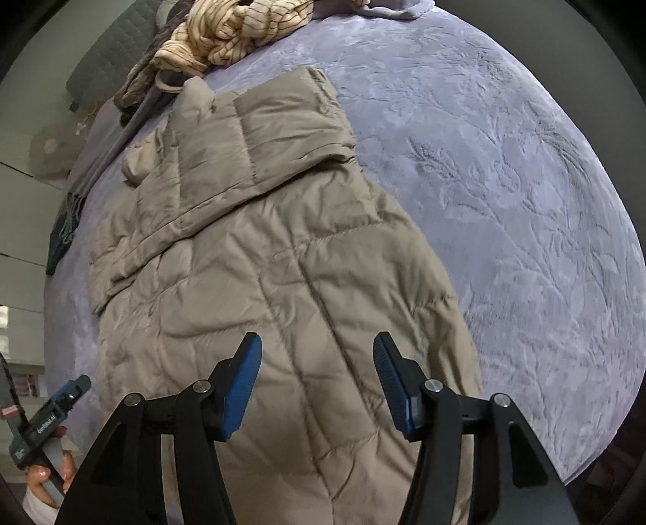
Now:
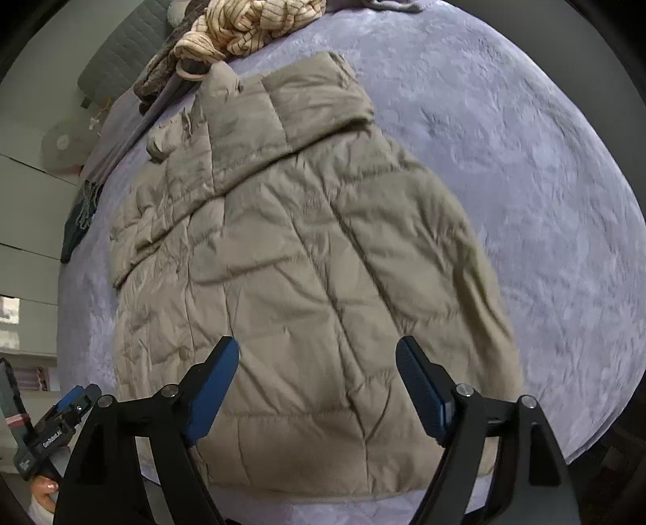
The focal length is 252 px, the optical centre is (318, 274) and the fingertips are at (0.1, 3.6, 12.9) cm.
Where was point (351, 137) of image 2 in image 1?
[325, 179]
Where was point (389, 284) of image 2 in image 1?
[357, 360]
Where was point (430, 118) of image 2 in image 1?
[418, 150]
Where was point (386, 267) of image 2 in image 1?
[355, 342]
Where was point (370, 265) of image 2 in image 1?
[338, 337]
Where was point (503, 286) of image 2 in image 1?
[483, 355]
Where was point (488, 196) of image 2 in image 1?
[478, 250]
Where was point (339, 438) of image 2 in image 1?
[307, 495]
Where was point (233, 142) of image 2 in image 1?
[200, 178]
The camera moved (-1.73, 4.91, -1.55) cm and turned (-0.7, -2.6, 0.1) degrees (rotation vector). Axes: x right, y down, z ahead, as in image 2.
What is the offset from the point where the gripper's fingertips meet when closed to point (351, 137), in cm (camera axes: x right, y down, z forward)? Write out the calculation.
In image 1: (325, 179)
Lens distortion: too large to triangulate
Depth by eye ≈ 21.4 cm
Right of the camera ≈ 3.2 cm
Down from the camera ≈ -13.1 cm
Offset = (right, down, depth) − fingertips = (3.2, -13.1, 21.4) − (0.1, 3.6, 12.9) = (3.1, -16.7, 8.5) cm
Between the fingers? no
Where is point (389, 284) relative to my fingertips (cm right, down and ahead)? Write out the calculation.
In image 1: (357, 360)
Lens distortion: small
Corrected for the turn = (357, 360) rotated by (0.7, 2.6, -0.1) degrees = (369, 357)
Parallax in y = 357 − 284 = 73 px
Pixels from centre = 357 − 274 = 83 px
Depth = (focal length × move down − pixels from centre × move ahead) / parallax = (252 × 4.91 − 83 × (-1.55)) / 73 = (1237.32 − (-128.65)) / 73 = 1365.97 / 73 = 18.7 cm
Right of the camera = (x − centre x) × depth / focal length = (389 − 318) × 18.7 / 252 = 5.3 cm
Down from the camera = (y − centre y) × depth / focal length = (284 − 274) × 18.7 / 252 = 0.7 cm
Offset = (right, down, depth) − fingertips = (5.3, 0.7, 18.7) − (0.1, 3.6, 12.9) = (5.2, -2.9, 5.8) cm
Between the fingers? no
